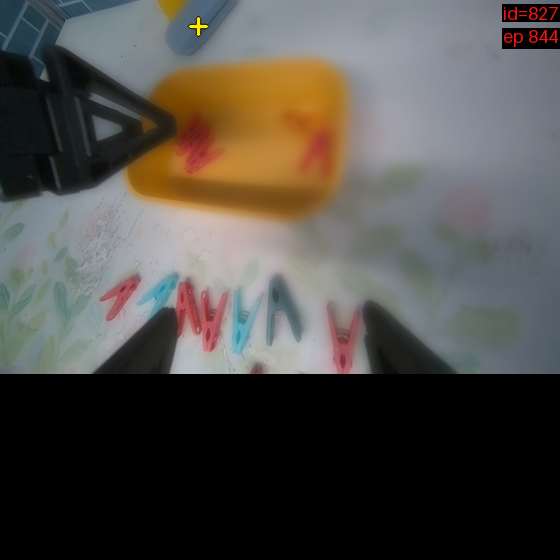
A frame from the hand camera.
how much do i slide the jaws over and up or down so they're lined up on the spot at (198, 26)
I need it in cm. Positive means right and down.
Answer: (-11.0, -16.2)
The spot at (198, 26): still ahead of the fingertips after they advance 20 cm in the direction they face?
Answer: yes
